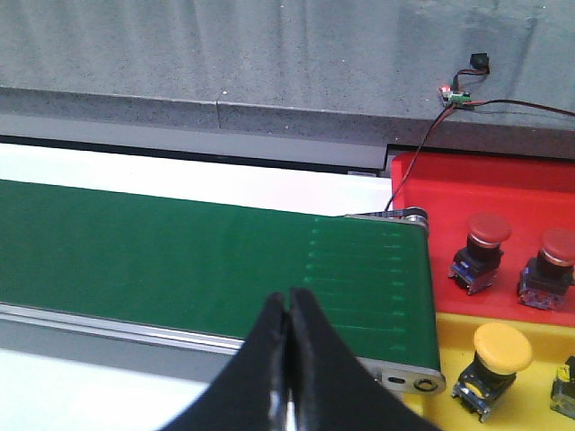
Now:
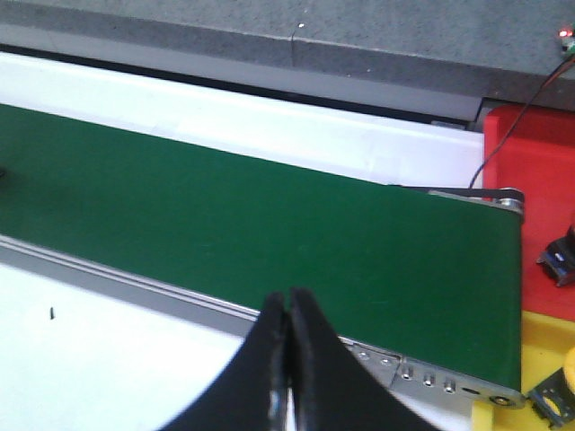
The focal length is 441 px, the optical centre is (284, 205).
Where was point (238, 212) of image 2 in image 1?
[168, 245]
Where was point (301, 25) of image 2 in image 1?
[225, 92]
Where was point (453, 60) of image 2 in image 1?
[356, 113]
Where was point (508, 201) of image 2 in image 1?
[413, 217]
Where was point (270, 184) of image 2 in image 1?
[199, 219]
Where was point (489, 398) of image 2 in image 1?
[413, 384]
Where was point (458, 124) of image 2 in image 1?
[371, 172]
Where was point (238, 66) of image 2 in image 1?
[169, 132]
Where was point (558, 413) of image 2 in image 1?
[480, 396]
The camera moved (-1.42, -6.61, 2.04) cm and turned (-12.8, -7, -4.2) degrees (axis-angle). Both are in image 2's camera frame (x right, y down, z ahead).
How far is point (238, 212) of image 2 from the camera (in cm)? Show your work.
Match in image 1: (168, 245)
Lens distortion: small
Without the rotation = (168, 245) rotated by (12.8, 7, 4.2) degrees = (225, 140)
Disparity in y = 140 - 212 = -72 px
Pixels from centre = 140 - 205 = -65 px
Depth = (focal length * move down - pixels from centre * move ahead) / disparity = (441 * (-6.61) - (-65) * 2.04) / (-72) = (-2915.01 - (-132.6)) / (-72) = -2782.41 / (-72) = 38.6 cm
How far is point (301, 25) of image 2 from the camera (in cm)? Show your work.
Match in image 1: (225, 92)
Lens distortion: small
Without the rotation = (225, 92) rotated by (12.8, 7, 4.2) degrees = (290, -22)
Disparity in y = -22 - 25 = -47 px
Pixels from centre = -22 - 205 = -227 px
Depth = (focal length * move down - pixels from centre * move ahead) / disparity = (441 * (-6.61) - (-227) * 2.04) / (-47) = (-2915.01 - (-463.08)) / (-47) = -2451.93 / (-47) = 52.2 cm
